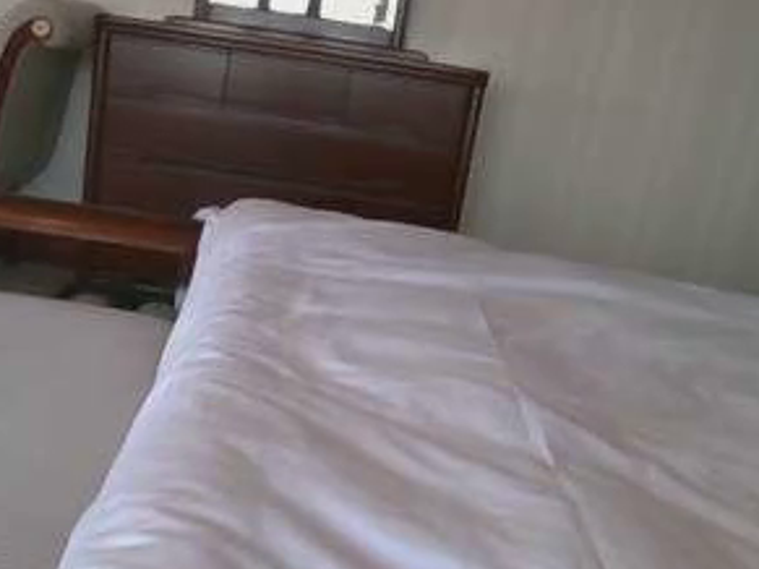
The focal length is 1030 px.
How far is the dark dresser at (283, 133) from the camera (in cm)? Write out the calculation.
True span ≈ 112.3 cm
Opposite edges: (93, 105), (469, 161)
Apparent span = √((469 - 93)² + (161 - 105)²) = 380 px
Depth = focal length × true span / apparent span = 1030 × 112.3 / 380 = 304.4 cm
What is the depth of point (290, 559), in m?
0.587
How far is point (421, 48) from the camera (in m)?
3.403
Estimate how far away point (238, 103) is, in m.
3.012
